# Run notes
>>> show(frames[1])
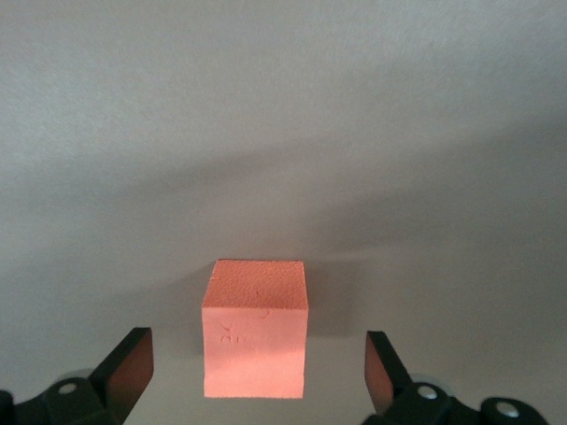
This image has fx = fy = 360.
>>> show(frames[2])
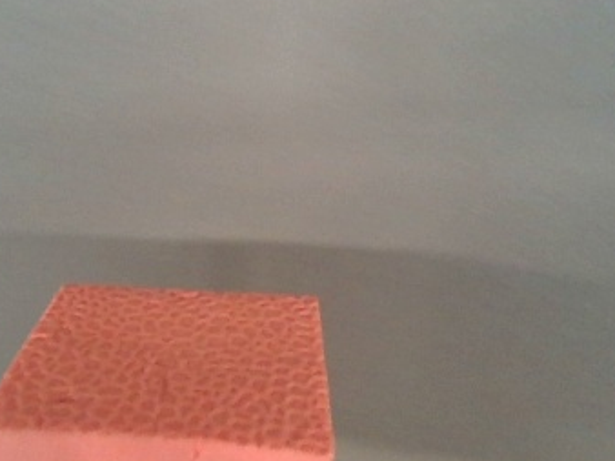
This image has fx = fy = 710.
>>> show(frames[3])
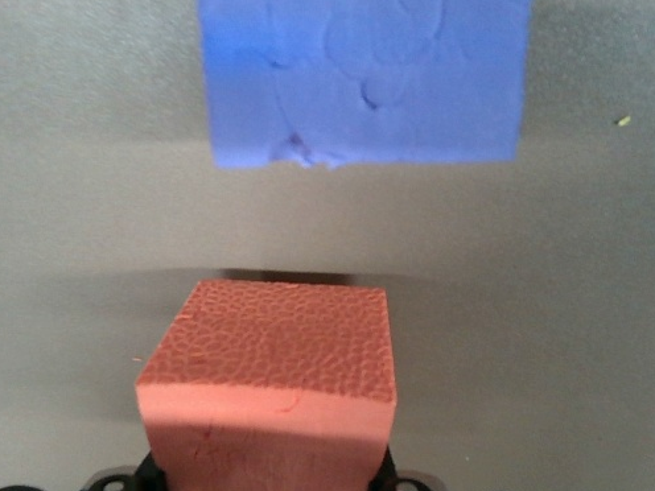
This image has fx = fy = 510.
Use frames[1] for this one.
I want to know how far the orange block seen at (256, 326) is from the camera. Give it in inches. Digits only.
7.5

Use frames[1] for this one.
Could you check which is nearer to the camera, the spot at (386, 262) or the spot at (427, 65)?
spot at (427, 65)

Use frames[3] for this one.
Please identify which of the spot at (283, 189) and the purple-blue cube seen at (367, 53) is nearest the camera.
purple-blue cube seen at (367, 53)

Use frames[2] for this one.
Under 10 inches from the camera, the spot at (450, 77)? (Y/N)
Y

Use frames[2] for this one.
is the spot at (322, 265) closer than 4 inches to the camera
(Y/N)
N

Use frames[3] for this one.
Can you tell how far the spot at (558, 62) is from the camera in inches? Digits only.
6.0

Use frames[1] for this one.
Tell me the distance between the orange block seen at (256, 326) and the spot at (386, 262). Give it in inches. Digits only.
4.1

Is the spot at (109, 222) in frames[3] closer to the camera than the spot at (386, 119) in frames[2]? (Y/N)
Y

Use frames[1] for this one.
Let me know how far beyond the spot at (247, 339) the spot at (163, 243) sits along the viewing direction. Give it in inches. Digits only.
2.0

